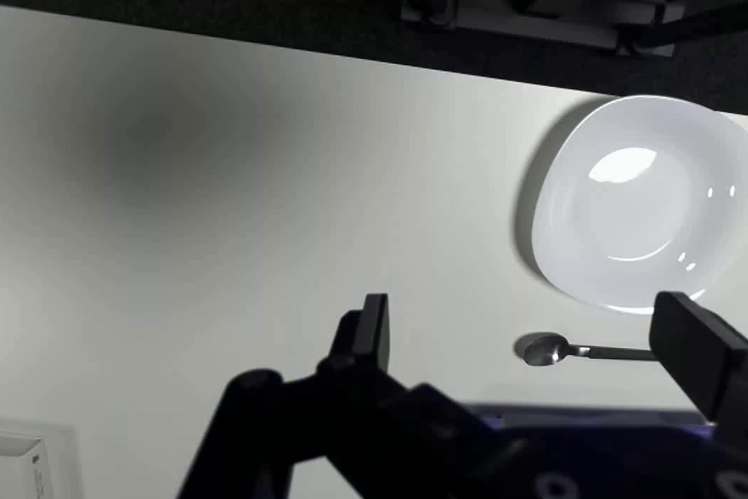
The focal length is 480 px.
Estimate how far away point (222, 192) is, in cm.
50.7
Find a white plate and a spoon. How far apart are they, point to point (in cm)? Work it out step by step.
White plate: at (644, 195), depth ≈ 50.0 cm
Spoon: at (549, 347), depth ≈ 53.7 cm
Gap in the image plane ≈ 18.7 cm
Depth gap = 53.7 − 50.0 = 3.7 cm
Distance = √(gap in the image plane² + depth gap²) = √(18.7² + 3.7²) = 19.1 cm
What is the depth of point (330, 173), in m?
0.499
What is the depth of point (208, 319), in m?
0.553
